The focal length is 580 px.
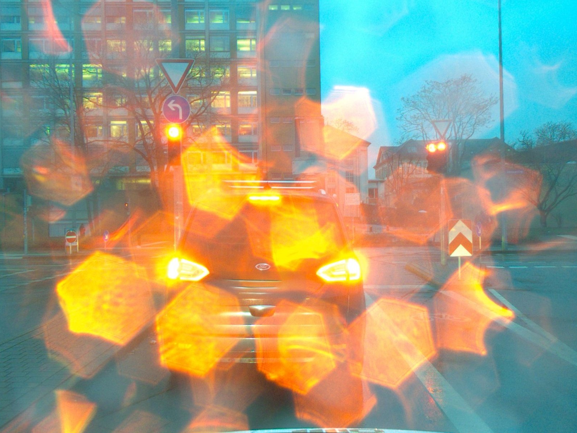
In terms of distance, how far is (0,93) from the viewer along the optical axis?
77.6 metres

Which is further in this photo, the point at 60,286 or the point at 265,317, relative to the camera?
the point at 60,286

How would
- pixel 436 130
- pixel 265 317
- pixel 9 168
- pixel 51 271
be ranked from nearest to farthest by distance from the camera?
pixel 265 317
pixel 436 130
pixel 51 271
pixel 9 168

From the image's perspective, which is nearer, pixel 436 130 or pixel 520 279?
pixel 520 279

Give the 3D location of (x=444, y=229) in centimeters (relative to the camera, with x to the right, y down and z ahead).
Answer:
(336, 27, 1243)

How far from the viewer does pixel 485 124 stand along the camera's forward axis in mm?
15067

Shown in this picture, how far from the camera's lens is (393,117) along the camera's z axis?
1261cm

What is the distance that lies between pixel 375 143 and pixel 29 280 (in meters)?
19.5

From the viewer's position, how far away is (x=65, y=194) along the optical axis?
2853 cm

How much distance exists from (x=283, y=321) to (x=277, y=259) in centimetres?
47

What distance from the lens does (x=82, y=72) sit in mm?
12064

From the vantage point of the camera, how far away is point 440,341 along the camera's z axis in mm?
12277

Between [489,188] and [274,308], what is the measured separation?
1190cm

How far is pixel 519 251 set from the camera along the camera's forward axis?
39.4ft

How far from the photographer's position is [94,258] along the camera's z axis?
29.0 metres

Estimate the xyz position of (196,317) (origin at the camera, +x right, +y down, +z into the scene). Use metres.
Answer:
(-0.72, 0.76, 4.60)

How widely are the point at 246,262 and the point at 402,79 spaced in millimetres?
11854

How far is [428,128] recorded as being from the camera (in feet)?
40.8

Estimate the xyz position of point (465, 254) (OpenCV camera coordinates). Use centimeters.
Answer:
(378, 77, 1234)

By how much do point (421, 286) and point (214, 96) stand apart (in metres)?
5.95

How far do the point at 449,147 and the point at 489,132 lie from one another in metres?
3.32

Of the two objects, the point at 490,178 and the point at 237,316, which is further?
the point at 490,178

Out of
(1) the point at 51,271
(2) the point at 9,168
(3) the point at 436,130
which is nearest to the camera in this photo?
(3) the point at 436,130
